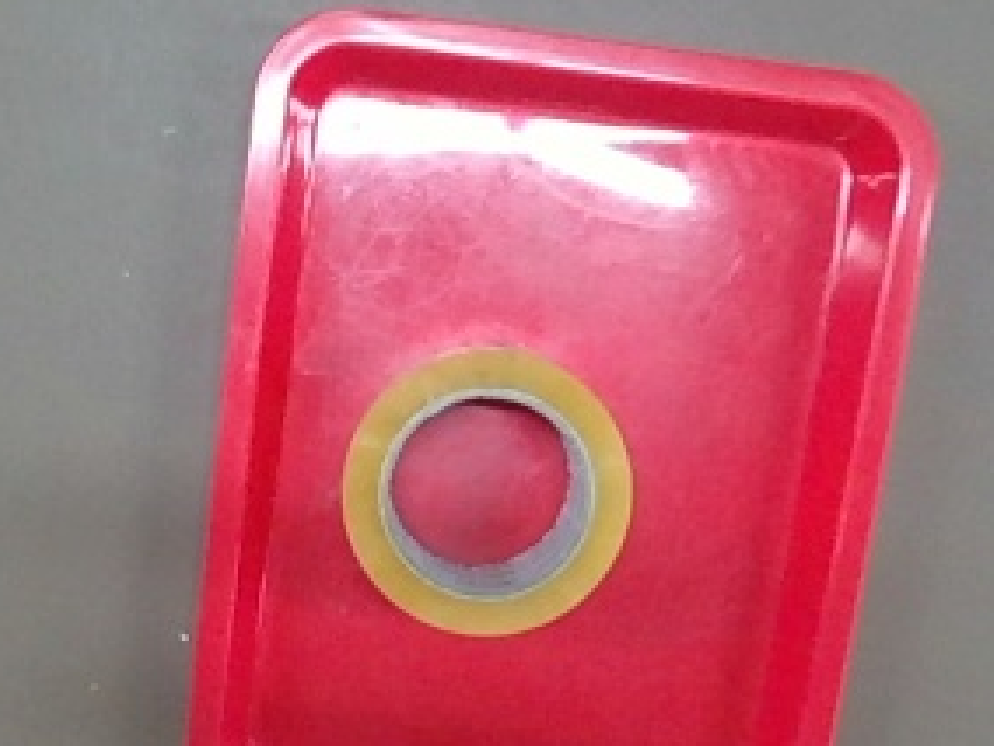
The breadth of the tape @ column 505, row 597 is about 12 cm.
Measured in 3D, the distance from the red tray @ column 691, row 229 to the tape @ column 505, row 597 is 17 cm.
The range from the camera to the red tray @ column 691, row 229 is 55 cm.
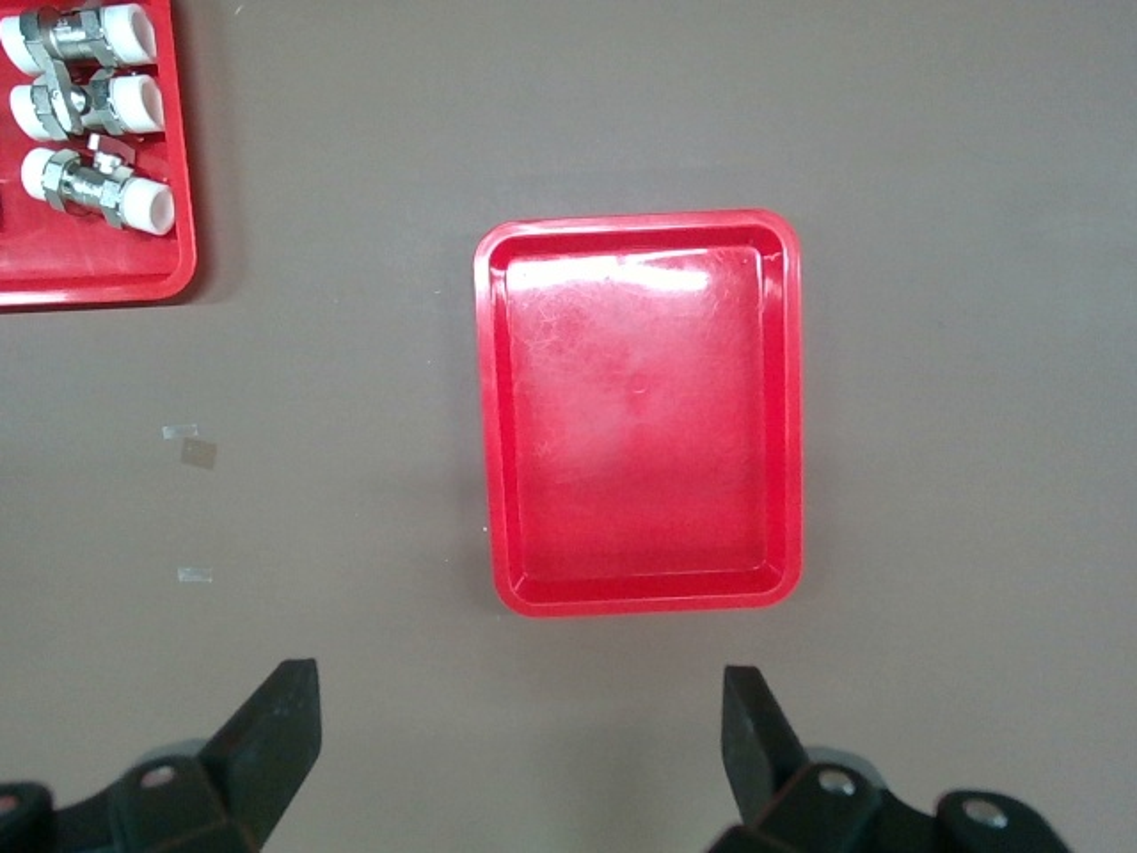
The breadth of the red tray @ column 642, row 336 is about 26 cm.
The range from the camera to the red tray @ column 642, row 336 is 59 cm.
